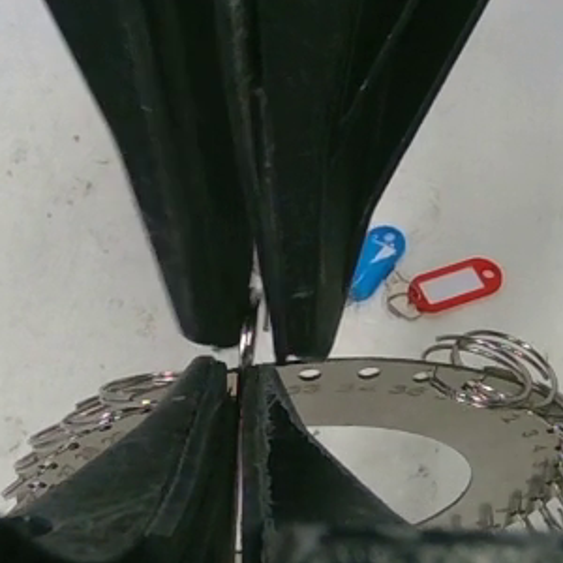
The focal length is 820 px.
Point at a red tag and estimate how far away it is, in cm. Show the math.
Position in the image: (466, 282)
Edge pixels: (409, 300), (500, 270)
Apparent span = √((500 − 409)² + (300 − 270)²) = 96 px
Real span ≈ 4.9 cm
Distance from the camera = focal length × real span / apparent span = 820 × 4.9 / 96 = 41.9 cm
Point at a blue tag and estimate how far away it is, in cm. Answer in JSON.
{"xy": [389, 246], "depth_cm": 42.2}
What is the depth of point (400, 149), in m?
0.131
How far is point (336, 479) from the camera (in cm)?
8.9
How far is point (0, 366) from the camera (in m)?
0.412
